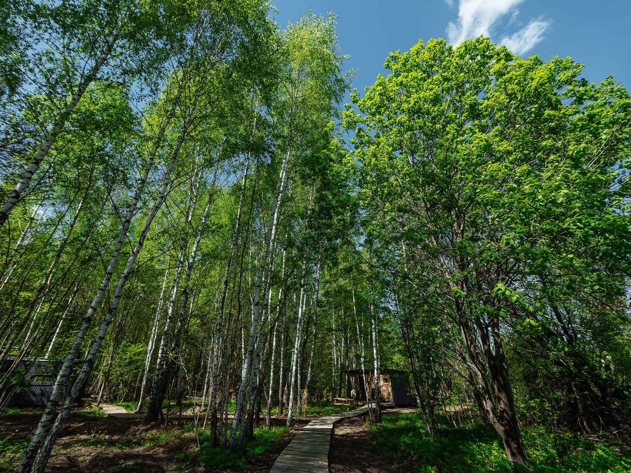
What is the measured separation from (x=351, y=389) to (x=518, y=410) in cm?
1647

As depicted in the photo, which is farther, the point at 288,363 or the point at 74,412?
the point at 288,363

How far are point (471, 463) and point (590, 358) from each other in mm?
3967

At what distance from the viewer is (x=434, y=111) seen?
5.46 metres

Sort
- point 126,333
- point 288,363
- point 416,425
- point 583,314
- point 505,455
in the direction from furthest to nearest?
1. point 288,363
2. point 126,333
3. point 416,425
4. point 583,314
5. point 505,455

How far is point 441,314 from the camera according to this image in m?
6.90

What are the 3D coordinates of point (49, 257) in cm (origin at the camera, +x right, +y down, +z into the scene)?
(-1105, 87, 999)

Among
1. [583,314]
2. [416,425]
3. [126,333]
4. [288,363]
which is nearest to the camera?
[583,314]

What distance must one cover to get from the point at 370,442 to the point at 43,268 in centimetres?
1444

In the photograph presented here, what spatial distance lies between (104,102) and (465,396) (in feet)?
50.4

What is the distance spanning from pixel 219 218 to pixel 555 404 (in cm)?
1475

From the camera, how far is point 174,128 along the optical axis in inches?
319

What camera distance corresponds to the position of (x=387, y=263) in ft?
21.3

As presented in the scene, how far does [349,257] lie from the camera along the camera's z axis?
611 inches

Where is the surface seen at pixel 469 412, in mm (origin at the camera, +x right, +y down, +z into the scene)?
(6361, 7329, 10370)

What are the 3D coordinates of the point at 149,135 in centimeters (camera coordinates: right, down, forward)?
(-467, -285, 681)

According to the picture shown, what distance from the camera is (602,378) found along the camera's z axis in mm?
6526

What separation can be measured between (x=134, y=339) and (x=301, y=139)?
60.9ft

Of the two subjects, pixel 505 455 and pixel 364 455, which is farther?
pixel 364 455

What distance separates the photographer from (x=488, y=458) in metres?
5.09

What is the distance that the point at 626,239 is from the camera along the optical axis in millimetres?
4054

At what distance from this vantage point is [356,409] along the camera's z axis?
15499 mm

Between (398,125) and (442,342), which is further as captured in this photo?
(442,342)
